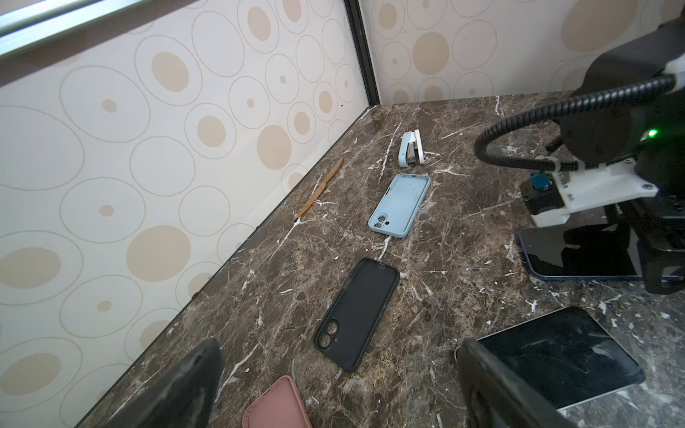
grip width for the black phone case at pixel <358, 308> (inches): 2.9
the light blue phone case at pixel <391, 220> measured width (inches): 3.0
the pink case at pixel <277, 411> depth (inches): 11.8
